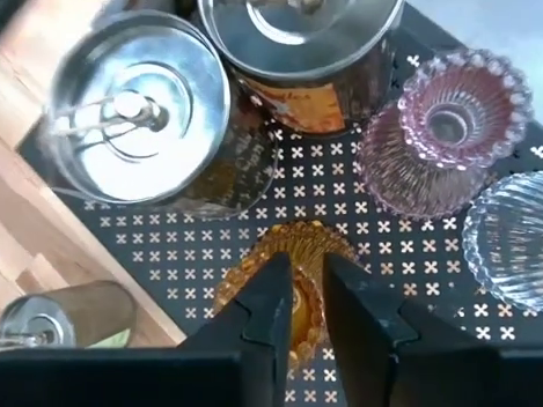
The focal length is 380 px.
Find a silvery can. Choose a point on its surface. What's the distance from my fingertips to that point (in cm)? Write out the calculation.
Where the fingertips would meet: pixel (313, 266), depth ≈ 10.9 cm
Silvery can: pixel (158, 143), depth ≈ 13.0 cm
Forward = object depth - fingertip depth = 13.0 - 10.9 = 2.1 cm
Right of the fingertips ≈ -5.2 cm
Down from the fingertips ≈ -3.9 cm
Total distance = √(forward² + right² + down²) = √(2.1² + (-5.2)² + (-3.9)²) = 6.8 cm
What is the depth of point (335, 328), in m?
0.090
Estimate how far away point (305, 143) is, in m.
0.212
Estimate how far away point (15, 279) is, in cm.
40.0
